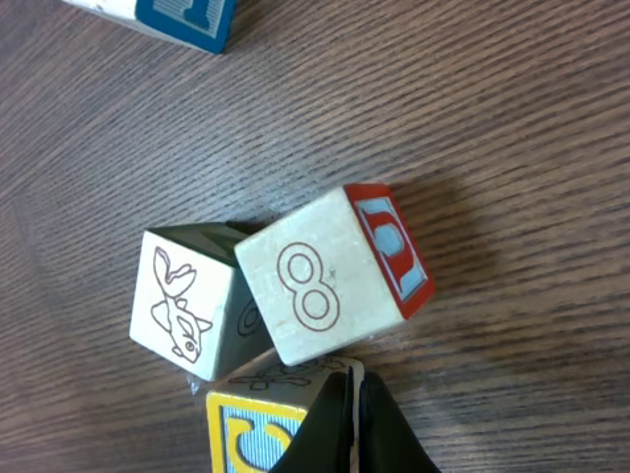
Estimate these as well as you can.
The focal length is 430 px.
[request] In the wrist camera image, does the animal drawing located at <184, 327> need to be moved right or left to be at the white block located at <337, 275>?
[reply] Right.
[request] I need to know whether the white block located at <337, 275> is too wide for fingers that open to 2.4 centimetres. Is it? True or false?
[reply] True.
